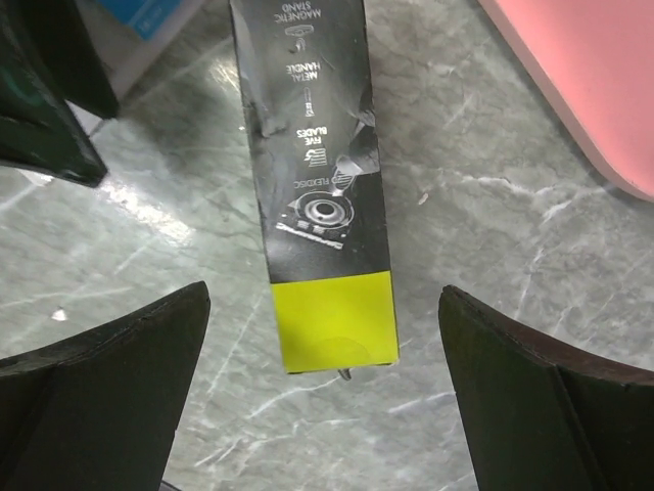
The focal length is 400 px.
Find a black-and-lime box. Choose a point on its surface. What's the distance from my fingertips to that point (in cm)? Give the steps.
Where the fingertips would meet: at (320, 293), depth ≈ 14.9 cm
Black-and-lime box: at (300, 50), depth ≈ 16.2 cm
Forward = object depth − fingertip depth = 16.2 − 14.9 = 1.3 cm
Right of the fingertips ≈ -0.8 cm
Down from the fingertips ≈ -9.6 cm
Distance = √(forward² + right² + down²) = √(1.3² + (-0.8)² + (-9.6)²) = 9.7 cm
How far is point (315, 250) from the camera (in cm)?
17.1
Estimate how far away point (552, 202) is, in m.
0.274
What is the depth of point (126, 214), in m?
0.268
